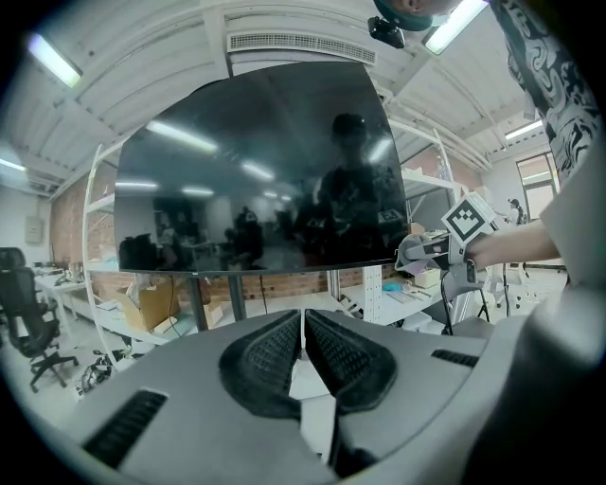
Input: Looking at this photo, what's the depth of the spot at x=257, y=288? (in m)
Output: Maybe 1.298 m.
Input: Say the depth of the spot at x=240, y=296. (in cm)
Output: I'd estimate 52.9 cm.
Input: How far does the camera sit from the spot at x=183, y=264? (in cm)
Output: It's about 40.1 cm away.
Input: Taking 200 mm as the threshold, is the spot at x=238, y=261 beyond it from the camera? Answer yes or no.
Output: yes
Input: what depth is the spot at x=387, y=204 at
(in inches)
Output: I'd estimate 13.6 in.
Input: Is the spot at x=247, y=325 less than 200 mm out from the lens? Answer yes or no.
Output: yes
